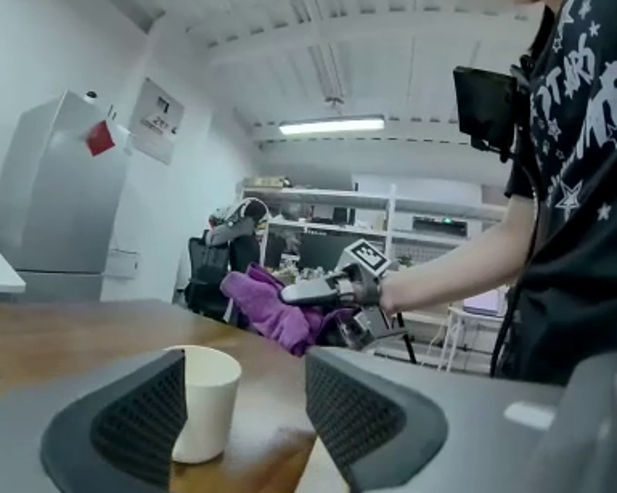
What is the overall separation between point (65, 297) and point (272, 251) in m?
2.267

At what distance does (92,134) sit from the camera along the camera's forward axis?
0.817 m

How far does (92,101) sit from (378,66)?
2553mm

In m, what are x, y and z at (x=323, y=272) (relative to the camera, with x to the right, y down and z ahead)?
(0.166, 0.274, 2.636)

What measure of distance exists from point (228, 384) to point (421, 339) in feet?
12.026

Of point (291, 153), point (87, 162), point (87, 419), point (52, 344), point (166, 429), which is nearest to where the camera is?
point (87, 419)

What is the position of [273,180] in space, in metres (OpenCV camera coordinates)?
(-0.446, -0.893, 3.189)

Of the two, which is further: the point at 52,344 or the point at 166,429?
the point at 52,344

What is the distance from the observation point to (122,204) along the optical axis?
144.1 cm

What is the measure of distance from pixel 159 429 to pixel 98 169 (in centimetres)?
140.3

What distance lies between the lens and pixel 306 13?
5.340 feet

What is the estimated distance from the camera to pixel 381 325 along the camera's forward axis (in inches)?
13.07

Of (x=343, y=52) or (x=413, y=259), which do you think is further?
(x=413, y=259)

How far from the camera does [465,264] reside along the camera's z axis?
327mm

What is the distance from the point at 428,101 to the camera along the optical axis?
8.547ft

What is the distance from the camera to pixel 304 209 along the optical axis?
3588mm

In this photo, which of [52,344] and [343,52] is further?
[343,52]

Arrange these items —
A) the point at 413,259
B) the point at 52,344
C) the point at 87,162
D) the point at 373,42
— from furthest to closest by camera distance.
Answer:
the point at 413,259 > the point at 373,42 > the point at 87,162 > the point at 52,344

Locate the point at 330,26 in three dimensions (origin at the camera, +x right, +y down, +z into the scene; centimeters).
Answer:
(29.2, -183.7, 164.8)

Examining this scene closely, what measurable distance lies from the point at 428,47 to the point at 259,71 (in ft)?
5.737

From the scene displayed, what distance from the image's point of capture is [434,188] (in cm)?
334.7

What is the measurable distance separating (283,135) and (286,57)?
1.469 metres

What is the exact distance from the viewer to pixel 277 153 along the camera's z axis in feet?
12.602
